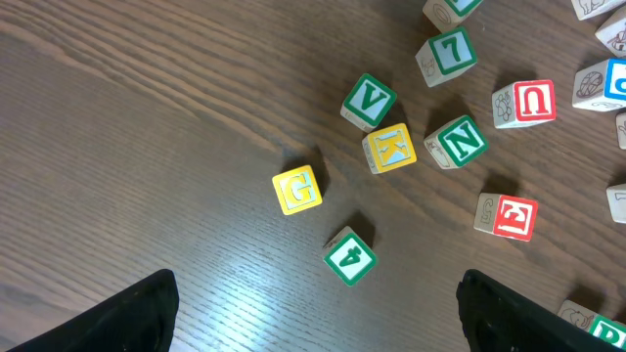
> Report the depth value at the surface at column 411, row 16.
26.5 centimeters
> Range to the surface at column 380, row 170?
23.4 centimeters
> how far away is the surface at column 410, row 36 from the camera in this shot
26.5 centimeters
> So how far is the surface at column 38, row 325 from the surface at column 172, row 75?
23.6 centimeters
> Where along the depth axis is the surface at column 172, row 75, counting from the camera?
26.5 centimeters
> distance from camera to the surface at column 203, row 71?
26.5 centimeters
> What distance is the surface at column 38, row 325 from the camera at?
26.3 centimeters
